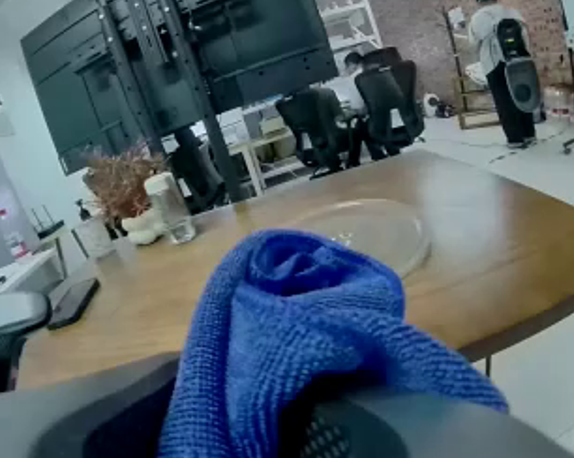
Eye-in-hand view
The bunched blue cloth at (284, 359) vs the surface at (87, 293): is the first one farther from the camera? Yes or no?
No.
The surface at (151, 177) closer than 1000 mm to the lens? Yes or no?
Yes.
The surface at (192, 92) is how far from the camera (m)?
Roughly 0.78 m from the viewpoint.
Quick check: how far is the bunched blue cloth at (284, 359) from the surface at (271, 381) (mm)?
Straight line: 8 mm.
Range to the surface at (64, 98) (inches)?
Somewhere near 34 in.
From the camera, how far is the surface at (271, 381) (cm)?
I'd estimate 8 cm.
